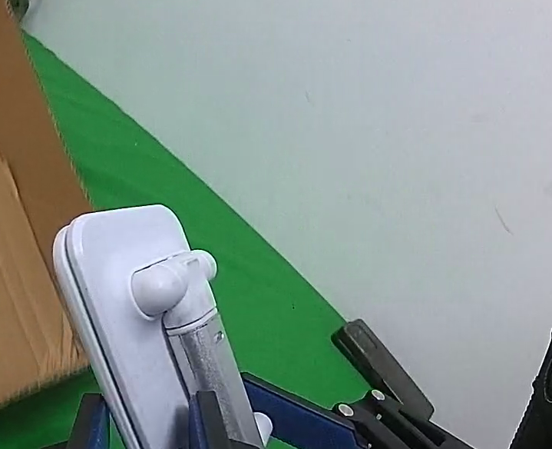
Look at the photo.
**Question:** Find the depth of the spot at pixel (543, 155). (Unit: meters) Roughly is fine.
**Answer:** 0.51

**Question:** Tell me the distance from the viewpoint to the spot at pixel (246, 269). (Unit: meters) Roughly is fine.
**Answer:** 0.57

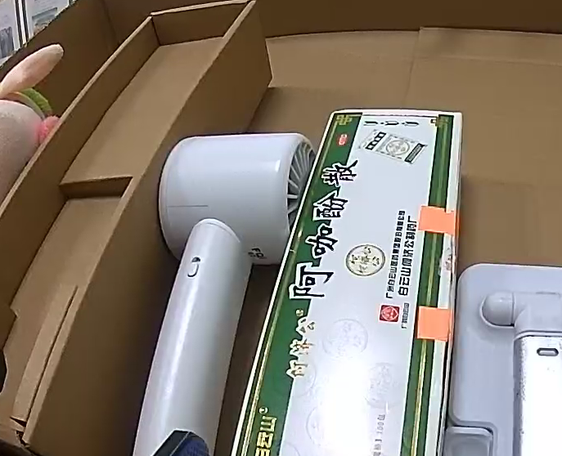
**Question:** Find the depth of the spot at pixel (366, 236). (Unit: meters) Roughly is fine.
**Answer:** 0.17

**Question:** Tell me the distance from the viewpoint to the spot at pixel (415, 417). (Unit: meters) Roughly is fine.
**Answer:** 0.13

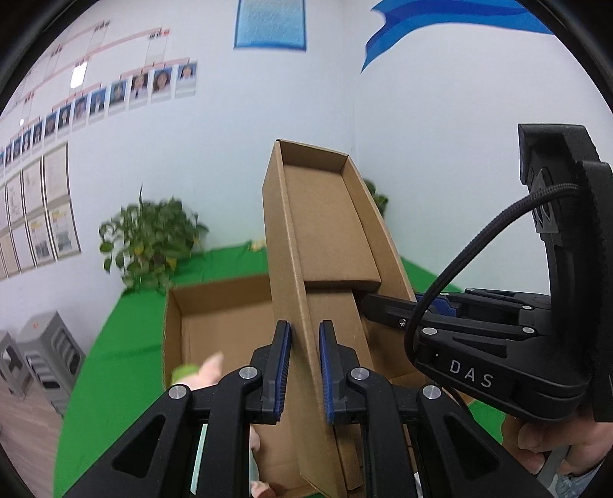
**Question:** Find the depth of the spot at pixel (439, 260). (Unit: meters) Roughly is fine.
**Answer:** 0.81

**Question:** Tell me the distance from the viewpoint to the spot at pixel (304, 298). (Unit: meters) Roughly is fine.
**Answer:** 0.13

